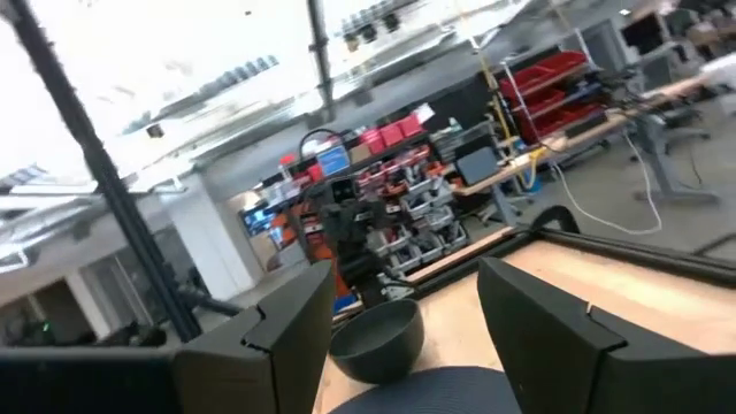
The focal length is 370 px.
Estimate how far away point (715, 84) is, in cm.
262.3
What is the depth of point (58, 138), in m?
3.603
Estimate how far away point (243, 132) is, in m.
4.861
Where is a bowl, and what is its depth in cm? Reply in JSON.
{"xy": [392, 346], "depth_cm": 47.9}
